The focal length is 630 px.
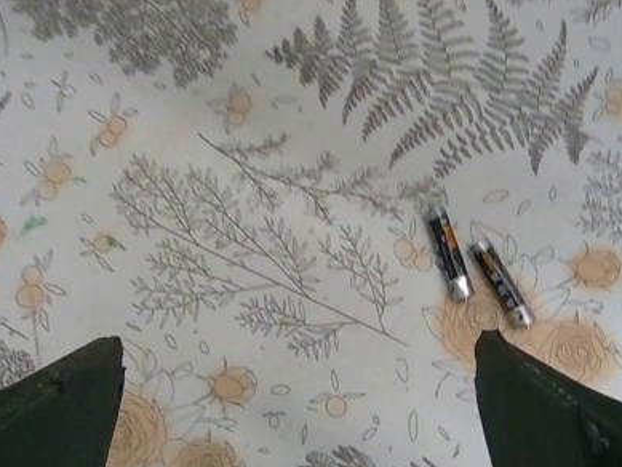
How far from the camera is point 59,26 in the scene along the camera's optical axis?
320 mm

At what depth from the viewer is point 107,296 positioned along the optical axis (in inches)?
11.37

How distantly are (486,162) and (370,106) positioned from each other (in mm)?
61

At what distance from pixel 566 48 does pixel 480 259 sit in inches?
4.50

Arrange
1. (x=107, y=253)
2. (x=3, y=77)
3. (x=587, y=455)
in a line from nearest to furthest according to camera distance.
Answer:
(x=587, y=455), (x=107, y=253), (x=3, y=77)

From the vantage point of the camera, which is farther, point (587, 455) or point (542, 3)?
point (542, 3)

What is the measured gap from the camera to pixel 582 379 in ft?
0.896

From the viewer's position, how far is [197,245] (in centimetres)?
29.3

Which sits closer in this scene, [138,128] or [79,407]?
[79,407]

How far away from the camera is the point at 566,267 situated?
0.932 ft

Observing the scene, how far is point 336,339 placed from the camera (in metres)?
0.281

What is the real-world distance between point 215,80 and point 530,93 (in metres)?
0.151

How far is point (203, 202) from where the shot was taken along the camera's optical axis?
29.7cm

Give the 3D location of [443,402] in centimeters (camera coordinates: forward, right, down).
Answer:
(27.3, 5.8, 7.4)

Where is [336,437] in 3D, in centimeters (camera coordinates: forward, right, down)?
(27.2, 1.1, 9.0)

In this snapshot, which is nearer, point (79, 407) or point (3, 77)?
point (79, 407)

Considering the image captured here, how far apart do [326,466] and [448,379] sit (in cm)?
6.6

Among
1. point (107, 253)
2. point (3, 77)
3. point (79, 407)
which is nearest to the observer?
point (79, 407)

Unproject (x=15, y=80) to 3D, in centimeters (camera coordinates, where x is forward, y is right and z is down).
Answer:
(31.4, -14.7, -7.6)

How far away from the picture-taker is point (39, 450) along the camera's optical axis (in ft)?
0.330

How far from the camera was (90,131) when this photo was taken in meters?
0.307

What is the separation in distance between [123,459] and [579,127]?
0.259 meters

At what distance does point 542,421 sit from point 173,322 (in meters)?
0.206
